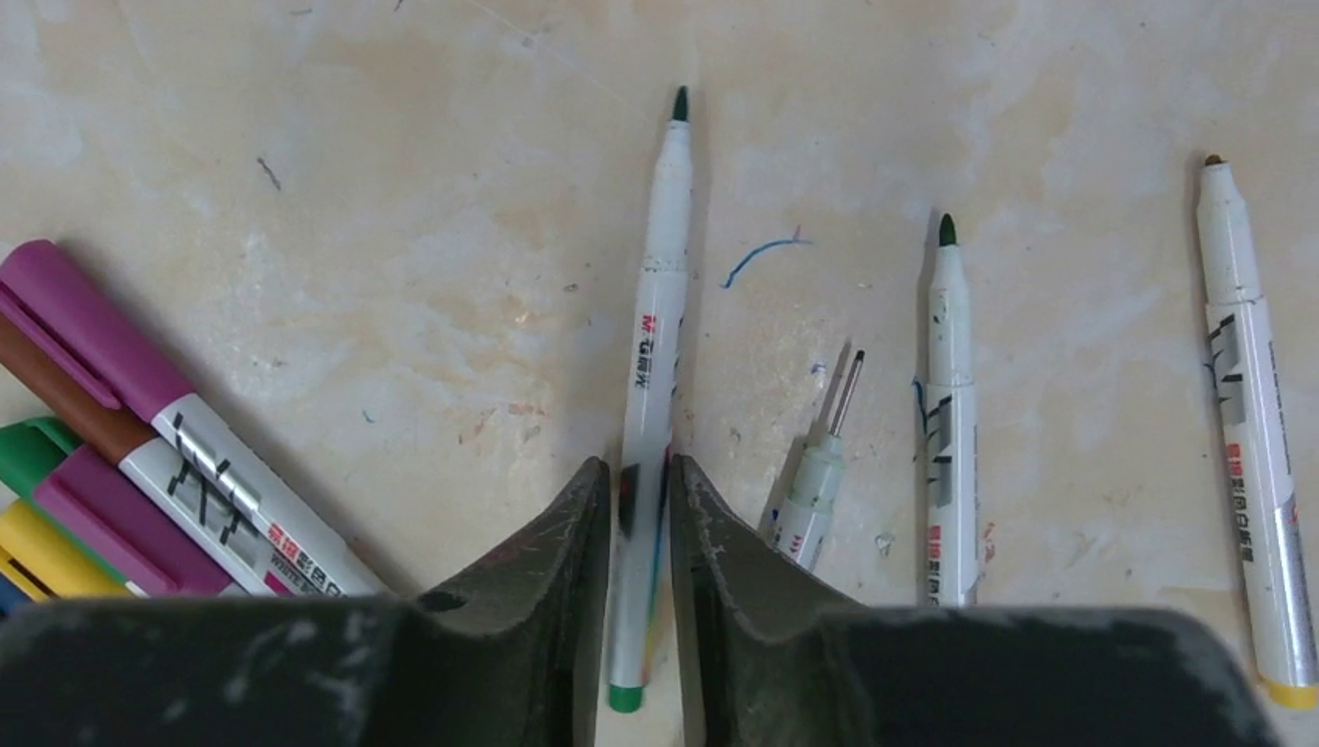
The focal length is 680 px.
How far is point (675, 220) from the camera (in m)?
0.138
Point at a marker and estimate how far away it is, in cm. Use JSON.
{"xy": [1234, 294], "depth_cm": 14.2}
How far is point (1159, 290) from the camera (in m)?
0.147
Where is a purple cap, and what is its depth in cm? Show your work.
Location: (70, 319)
Endpoints: (60, 363), (115, 308)
Size in the image = sqrt((115 - 60)^2 + (363 - 308)^2) = 78 px
True size ≈ 1.5 cm
Depth = focal length * true size / size in the image = 680 * 1.5 / 78 = 13.1 cm
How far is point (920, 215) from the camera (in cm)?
14.4
